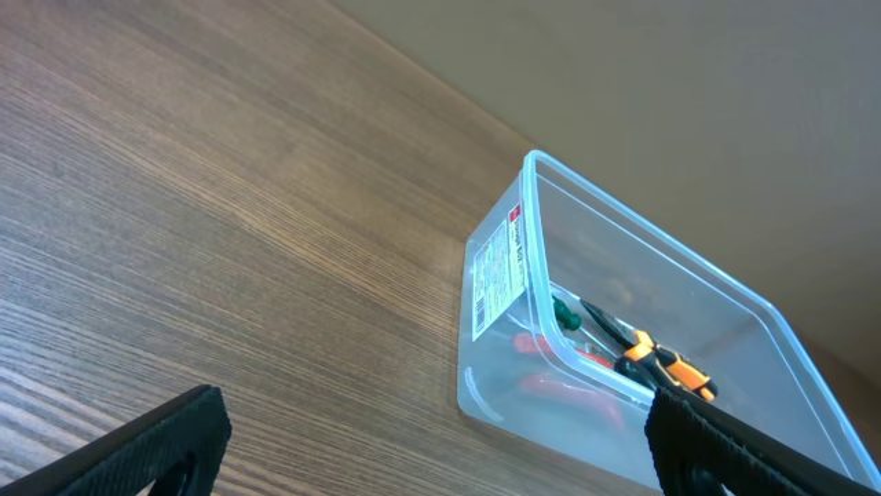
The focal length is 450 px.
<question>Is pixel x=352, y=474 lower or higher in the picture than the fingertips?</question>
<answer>lower</answer>
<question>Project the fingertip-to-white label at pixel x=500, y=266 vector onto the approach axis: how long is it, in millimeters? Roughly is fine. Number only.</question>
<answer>187</answer>
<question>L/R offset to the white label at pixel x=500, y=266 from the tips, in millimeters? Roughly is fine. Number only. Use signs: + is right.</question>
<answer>+39</answer>
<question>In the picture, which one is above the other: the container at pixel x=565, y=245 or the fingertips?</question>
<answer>the container at pixel x=565, y=245</answer>
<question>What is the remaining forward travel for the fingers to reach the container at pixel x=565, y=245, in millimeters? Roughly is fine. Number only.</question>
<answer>276</answer>
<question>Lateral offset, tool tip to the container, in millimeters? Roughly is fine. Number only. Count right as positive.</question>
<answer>+106</answer>
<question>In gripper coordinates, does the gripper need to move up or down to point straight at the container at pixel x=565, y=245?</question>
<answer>down</answer>
